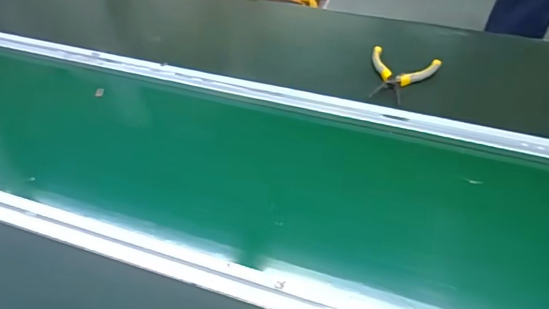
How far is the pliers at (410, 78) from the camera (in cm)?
77.9
